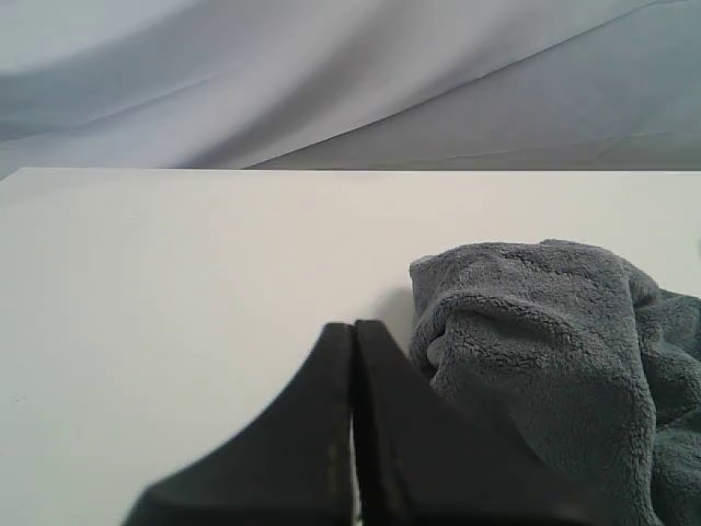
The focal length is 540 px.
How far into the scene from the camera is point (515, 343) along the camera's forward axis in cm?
27.6

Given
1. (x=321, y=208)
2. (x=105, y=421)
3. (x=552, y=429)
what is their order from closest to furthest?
(x=552, y=429)
(x=105, y=421)
(x=321, y=208)

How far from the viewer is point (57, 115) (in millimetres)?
1172

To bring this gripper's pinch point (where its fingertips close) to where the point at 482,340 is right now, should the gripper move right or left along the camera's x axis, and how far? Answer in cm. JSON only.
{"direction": "right", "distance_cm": 6.8}

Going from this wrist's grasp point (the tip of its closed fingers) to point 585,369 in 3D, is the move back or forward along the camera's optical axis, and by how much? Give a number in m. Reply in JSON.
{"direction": "forward", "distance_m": 0.140}

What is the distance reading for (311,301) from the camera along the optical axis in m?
0.467

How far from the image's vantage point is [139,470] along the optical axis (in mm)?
329

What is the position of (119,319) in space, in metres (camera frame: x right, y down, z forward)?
(-0.193, 0.068, 0.459)

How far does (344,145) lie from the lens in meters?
1.202

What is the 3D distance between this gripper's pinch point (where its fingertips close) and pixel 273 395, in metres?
0.272

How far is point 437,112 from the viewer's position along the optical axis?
1144mm

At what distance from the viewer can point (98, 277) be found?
1.693 feet

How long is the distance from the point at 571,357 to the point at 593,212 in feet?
1.216

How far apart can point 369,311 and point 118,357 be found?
199 mm

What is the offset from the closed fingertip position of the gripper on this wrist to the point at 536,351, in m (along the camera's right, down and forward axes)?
(0.092, 0.024, 0.152)

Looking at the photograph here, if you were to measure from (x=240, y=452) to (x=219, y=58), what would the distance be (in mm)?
1121

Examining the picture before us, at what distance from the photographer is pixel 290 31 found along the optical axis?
3.437 ft

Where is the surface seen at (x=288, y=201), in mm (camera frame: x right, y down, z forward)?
(-72, -45, 642)

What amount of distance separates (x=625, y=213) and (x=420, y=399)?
0.578m

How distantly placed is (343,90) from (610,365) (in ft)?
3.146

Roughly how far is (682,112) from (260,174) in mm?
873

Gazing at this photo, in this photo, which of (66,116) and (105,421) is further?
(66,116)

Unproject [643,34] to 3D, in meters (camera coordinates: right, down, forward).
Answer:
(0.551, -0.382, 1.019)

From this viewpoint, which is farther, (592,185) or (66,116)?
(66,116)

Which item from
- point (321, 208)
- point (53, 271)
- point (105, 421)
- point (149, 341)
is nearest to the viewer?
point (105, 421)

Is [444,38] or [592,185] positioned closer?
[592,185]

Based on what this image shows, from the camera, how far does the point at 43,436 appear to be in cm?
35.6
